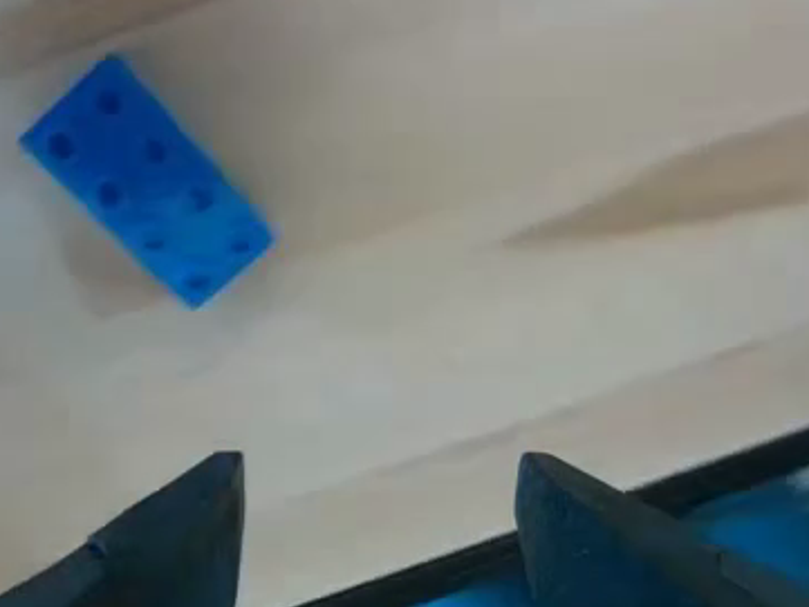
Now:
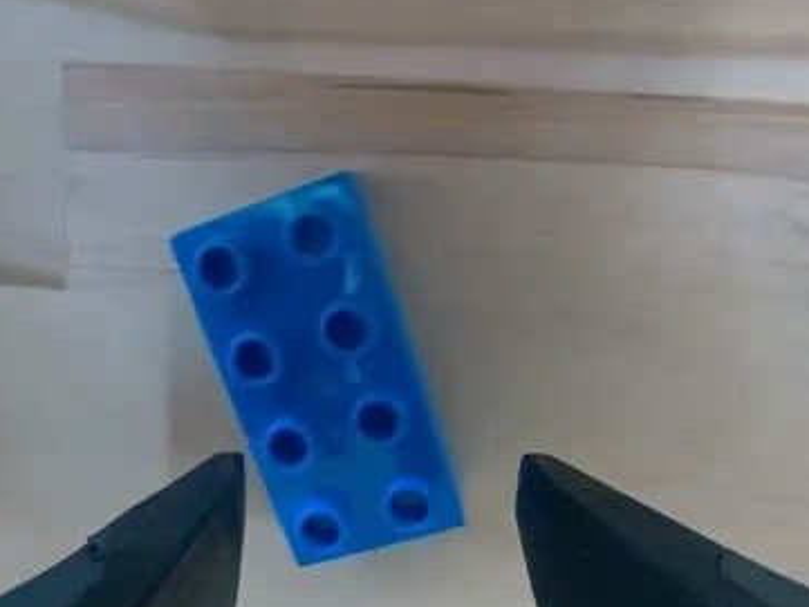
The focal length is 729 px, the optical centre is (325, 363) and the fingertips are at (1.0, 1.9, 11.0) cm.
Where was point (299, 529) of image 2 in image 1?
[182, 285]
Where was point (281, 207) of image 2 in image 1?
[82, 91]
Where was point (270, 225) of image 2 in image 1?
[80, 105]
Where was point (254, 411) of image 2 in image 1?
[125, 227]
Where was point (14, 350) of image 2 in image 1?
out of view
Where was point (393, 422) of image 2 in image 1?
[209, 196]
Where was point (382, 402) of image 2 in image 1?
[196, 187]
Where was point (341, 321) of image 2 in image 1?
[150, 145]
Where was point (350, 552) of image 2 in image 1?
[219, 287]
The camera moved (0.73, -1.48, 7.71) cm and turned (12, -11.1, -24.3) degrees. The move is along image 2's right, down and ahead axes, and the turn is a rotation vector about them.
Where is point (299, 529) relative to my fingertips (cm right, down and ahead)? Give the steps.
Same point in image 1: (182, 285)
Lens distortion: small
Without the rotation = (182, 285) rotated by (-12, 11.1, 24.3) degrees = (334, 413)
Parallax in y = 413 − 529 = -116 px
Pixels from centre = 413 − 363 = 50 px
Depth = (focal length × move down − pixels from centre × move ahead) / parallax = (729 × (-1.48) − 50 × 7.71) / (-116) = (-1078.92 − 385.5) / (-116) = -1464.42 / (-116) = 12.6 cm
Right of the camera = (x − centre x) × depth / focal length = (299 − 325) × 12.6 / 729 = -0.4 cm
Down from the camera = (y − centre y) × depth / focal length = (529 − 363) × 12.6 / 729 = 2.9 cm
Offset = (right, down, depth) − fingertips = (-0.4, 2.9, 12.6) − (1.0, 1.9, 11.0) = (-1.4, 1.0, 1.6) cm
Between the fingers? maybe
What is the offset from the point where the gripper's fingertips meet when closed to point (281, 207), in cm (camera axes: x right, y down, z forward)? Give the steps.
Same point in image 1: (82, 91)
Lens distortion: small
Without the rotation = (82, 91) rotated by (-12, 11.1, 24.3) degrees = (327, 216)
Parallax in x = 327 − 281 = 46 px
Pixels from centre = 327 − 325 = 2 px
Depth = (focal length × move right − pixels from centre × move ahead) / parallax = (729 × 0.73 − 2 × 7.71) / 46 = (532.17 − 15.42) / 46 = 516.75 / 46 = 11.2 cm
Right of the camera = (x − centre x) × depth / focal length = (281 − 325) × 11.2 / 729 = -0.7 cm
Down from the camera = (y − centre y) × depth / focal length = (207 − 363) × 11.2 / 729 = -2.4 cm
Offset = (right, down, depth) − fingertips = (-0.7, -2.4, 11.2) − (1.0, 1.9, 11.0) = (-1.7, -4.3, 0.2) cm
Between the fingers? no
